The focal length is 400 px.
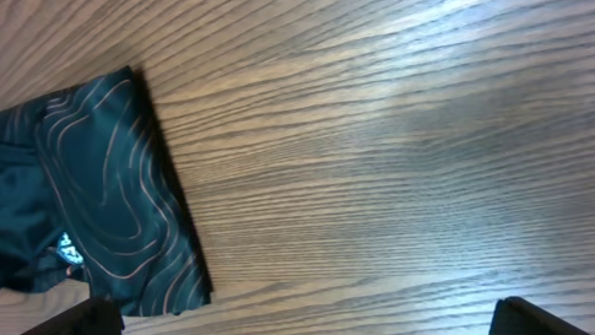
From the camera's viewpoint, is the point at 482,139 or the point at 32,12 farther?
the point at 32,12

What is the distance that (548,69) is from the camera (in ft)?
0.666

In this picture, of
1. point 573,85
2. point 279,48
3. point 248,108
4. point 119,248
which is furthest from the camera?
point 119,248

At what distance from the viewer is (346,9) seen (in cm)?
23.6

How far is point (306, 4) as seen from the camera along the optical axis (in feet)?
0.804

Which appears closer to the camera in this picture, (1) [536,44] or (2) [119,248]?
(1) [536,44]

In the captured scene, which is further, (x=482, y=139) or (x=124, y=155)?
(x=124, y=155)

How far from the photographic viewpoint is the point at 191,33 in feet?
0.932

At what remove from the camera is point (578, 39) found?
0.638ft

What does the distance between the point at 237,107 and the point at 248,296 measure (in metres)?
0.159

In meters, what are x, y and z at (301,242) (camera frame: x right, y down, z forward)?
(0.003, 0.056, 0.297)

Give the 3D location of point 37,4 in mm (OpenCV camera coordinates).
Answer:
(-218, -137, 336)

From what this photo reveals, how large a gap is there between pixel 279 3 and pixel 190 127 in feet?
0.379

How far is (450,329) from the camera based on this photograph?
268 millimetres

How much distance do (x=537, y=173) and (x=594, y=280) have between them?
0.072 m

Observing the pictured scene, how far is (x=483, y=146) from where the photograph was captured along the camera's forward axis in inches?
8.92

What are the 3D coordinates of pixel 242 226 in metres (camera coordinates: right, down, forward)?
(-0.043, 0.047, 0.316)

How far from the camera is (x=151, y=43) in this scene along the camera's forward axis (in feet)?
0.985

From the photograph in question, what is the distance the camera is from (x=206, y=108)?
0.974ft

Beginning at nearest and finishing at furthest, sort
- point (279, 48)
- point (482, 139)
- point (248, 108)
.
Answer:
point (482, 139), point (279, 48), point (248, 108)

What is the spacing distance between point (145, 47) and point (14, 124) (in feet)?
0.496

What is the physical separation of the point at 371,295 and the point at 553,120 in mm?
164

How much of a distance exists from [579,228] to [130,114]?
300mm
